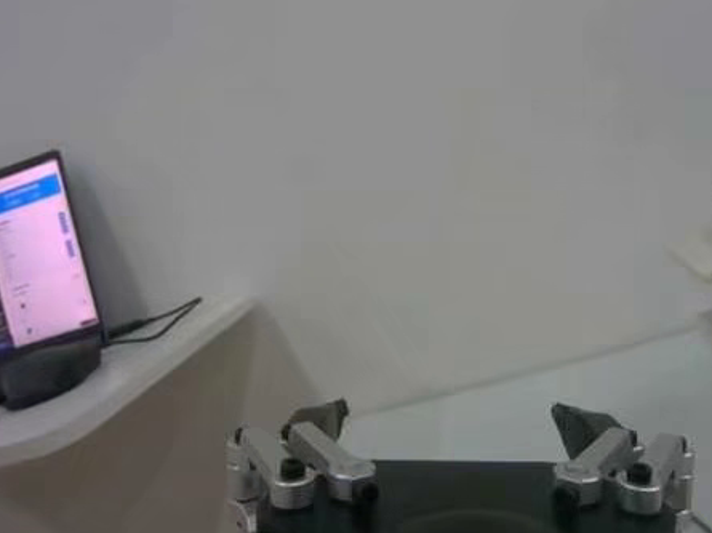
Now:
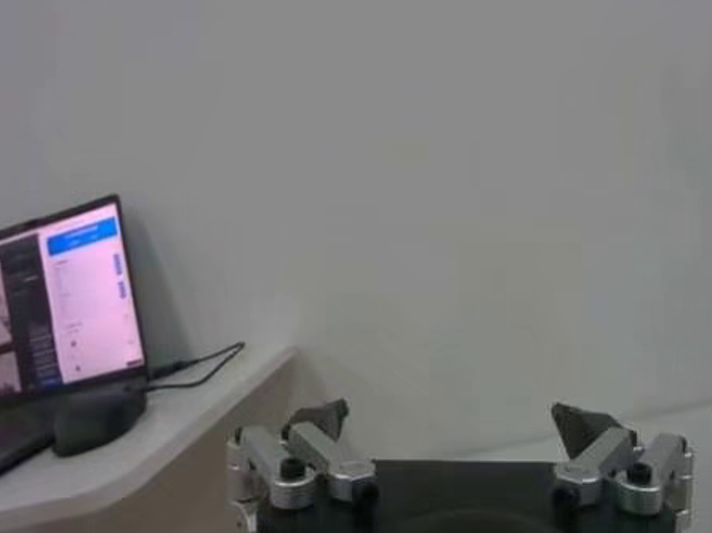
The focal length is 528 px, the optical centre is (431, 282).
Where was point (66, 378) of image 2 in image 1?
[17, 341]
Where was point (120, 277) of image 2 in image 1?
[67, 236]
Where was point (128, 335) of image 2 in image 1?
[80, 295]
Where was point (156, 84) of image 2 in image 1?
[90, 31]
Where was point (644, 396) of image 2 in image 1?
[595, 332]
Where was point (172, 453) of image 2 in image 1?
[125, 399]
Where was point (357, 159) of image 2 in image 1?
[305, 106]
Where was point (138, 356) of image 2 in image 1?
[92, 315]
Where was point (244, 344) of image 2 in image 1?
[201, 300]
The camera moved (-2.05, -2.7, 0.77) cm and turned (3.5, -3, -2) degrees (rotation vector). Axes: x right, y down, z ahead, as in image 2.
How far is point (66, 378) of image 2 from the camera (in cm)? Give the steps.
Same point in image 1: (17, 341)
Lens distortion: small
Corrected for the turn = (17, 341) rotated by (-3.5, 3, 2) degrees = (55, 357)
Shift in y = 357 - 378 = -21 px
Pixels from centre = 357 - 282 = 75 px
Depth = (focal length × move down - pixels from centre × move ahead) / shift = (528 × (-2.7) - 75 × 0.77) / (-21) = (-1425.6 - 57.75) / (-21) = -1483.35 / (-21) = 70.6 cm
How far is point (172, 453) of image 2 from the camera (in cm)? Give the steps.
Same point in image 1: (125, 399)
Lens distortion: small
Corrected for the turn = (125, 399) rotated by (-3.5, 3, 2) degrees = (152, 419)
Shift in y = 419 - 453 = -34 px
Pixels from centre = 419 - 282 = 137 px
Depth = (focal length × move down - pixels from centre × move ahead) / shift = (528 × (-2.7) - 137 × 0.77) / (-34) = (-1425.6 - 105.49) / (-34) = -1531.09 / (-34) = 45.0 cm
